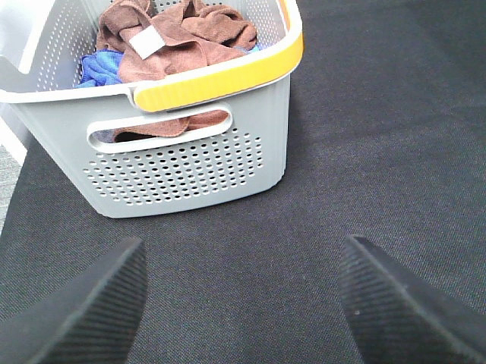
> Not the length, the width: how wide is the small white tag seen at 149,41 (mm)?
My estimate is 34 millimetres.
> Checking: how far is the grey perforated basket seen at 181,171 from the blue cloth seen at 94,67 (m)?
Just about 0.220 metres.
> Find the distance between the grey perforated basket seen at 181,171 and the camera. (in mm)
371 millimetres from the camera.
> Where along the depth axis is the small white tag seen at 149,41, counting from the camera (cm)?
Roughly 44.7 centimetres from the viewpoint.
